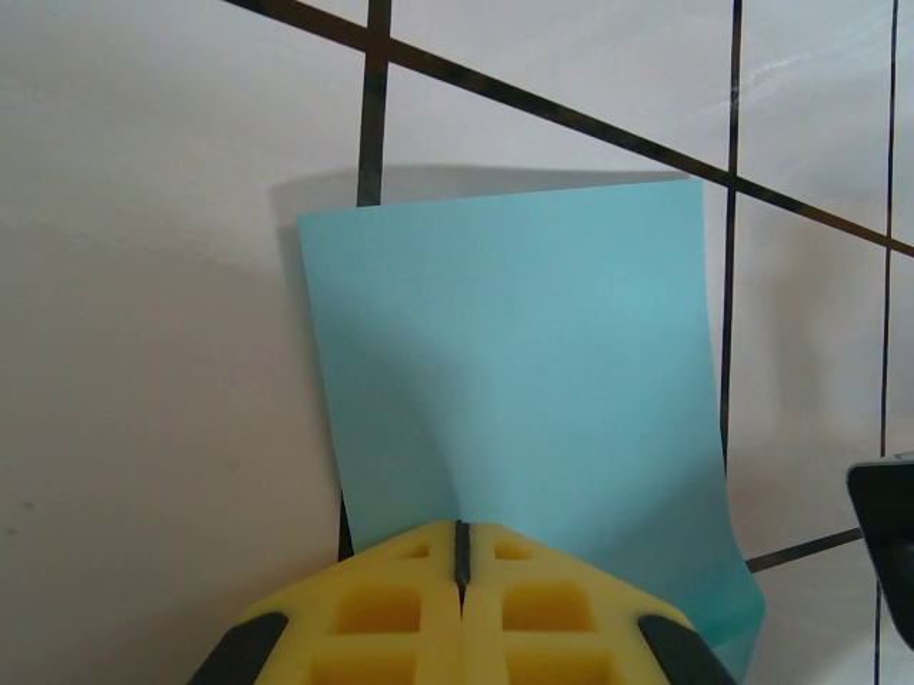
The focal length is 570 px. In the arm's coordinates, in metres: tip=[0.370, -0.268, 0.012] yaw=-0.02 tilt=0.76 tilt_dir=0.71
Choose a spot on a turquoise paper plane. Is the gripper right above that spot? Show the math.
Turquoise paper plane: pixel (529, 371)
Where the gripper would land: (451, 546)
Error right in the image ≈ 0.017 m
Error up in the image ≈ 0.029 m
Image right, in the arm's axes = (cos(yaw), sin(yaw)) = (cos(-0.02), sin(-0.02)) = (1.000, -0.020)
Image up, in the arm's axes = (-sin(yaw), cos(yaw)) = (0.020, 1.000)
Move = error right × image right + error up × image up = 0.017 × (1.000, -0.020) + 0.029 × (0.020, 1.000) = (0.018, 0.029) m
Target = tip + move = (0.370, -0.268) + (0.018, 0.029) = (0.388, -0.239) m
Length of the move = √(0.018² + 0.029²) = 0.034 m
Lined up (within 0.02 m)? 0.034 ≥ 0.02, so no
